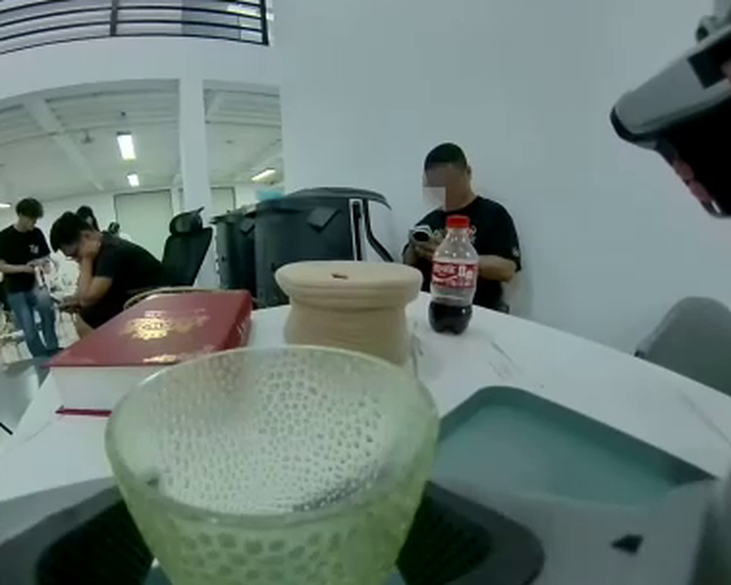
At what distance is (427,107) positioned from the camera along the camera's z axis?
1.50m

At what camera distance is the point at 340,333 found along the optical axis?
0.928 feet

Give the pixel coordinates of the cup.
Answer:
[269,501]

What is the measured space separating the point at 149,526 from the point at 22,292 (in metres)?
3.12

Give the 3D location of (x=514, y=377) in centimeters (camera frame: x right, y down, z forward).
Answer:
(16.8, 8.8, 32.0)

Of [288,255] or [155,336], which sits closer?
[155,336]

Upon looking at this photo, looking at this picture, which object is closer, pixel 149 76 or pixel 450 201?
pixel 450 201

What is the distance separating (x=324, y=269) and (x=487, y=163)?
1.25 metres

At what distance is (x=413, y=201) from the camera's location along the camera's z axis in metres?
1.66

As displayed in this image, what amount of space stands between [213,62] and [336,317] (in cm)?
314.8

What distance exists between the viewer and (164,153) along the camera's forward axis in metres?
3.85

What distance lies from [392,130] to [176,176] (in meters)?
4.37

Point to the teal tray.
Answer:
(556,441)

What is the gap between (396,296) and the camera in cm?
28.6

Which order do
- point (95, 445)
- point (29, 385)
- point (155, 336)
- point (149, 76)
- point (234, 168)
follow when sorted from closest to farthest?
1. point (95, 445)
2. point (155, 336)
3. point (29, 385)
4. point (149, 76)
5. point (234, 168)

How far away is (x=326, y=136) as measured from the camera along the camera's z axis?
2.15 m

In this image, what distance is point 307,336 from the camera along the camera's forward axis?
304mm

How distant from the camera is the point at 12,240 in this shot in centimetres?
127.5

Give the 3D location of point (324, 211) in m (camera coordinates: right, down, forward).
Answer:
(-0.168, -0.361, 1.282)
